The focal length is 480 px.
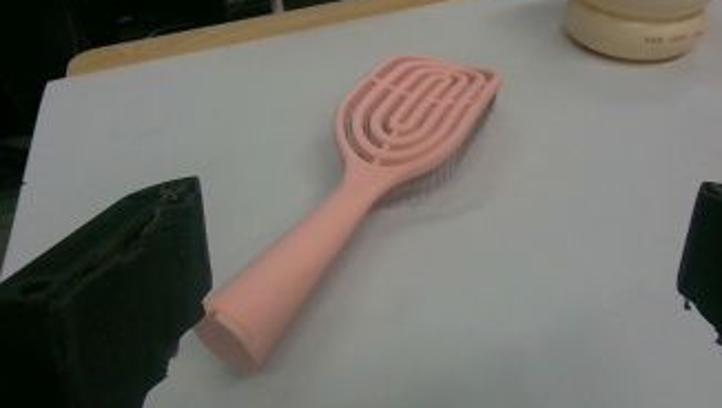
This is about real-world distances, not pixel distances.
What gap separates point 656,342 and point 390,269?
0.114 m

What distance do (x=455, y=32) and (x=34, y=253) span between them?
0.326 metres

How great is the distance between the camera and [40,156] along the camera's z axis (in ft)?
1.022

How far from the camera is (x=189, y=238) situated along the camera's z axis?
8.2 centimetres

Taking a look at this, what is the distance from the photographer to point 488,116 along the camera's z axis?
29.9 cm

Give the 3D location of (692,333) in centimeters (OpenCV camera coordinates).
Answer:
(13.4, 5.3, 18.6)

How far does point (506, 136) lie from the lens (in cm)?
28.6

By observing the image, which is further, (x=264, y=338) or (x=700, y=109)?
(x=700, y=109)

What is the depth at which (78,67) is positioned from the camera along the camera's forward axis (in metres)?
0.438

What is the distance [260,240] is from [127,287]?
0.178 meters

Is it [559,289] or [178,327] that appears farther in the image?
[559,289]

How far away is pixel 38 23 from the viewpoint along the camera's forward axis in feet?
3.930

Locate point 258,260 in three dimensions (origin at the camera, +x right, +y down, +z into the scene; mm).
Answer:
(-40, 22, 195)

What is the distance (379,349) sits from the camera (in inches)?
7.72

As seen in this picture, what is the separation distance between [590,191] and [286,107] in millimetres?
200

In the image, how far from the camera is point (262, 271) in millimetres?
189

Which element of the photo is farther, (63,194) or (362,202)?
(63,194)

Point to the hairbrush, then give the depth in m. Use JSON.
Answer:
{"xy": [370, 180], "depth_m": 0.231}
